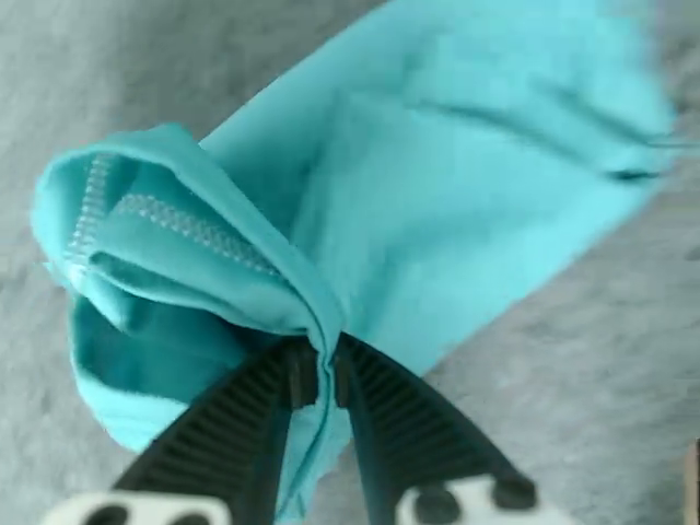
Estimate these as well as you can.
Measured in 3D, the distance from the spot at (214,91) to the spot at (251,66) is 1.5 cm.
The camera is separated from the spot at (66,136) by 17.8 cm.
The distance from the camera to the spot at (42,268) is 19.5 cm.
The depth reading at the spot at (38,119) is 17.6 cm.
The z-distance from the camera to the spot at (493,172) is 15.6 cm.
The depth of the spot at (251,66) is 16.9 cm.
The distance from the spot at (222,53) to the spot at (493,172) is 9.9 cm.
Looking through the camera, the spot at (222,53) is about 16.8 cm away.
